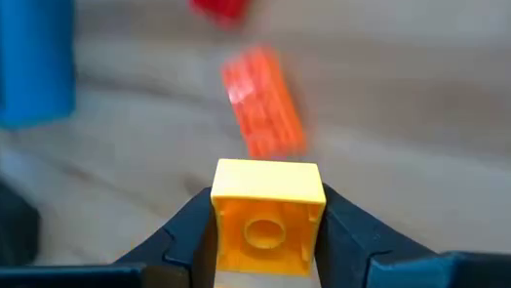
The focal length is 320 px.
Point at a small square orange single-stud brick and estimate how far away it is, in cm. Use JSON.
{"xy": [268, 198], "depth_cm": 8.5}
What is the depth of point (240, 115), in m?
0.198
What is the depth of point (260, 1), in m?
0.205
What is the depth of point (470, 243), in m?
0.160
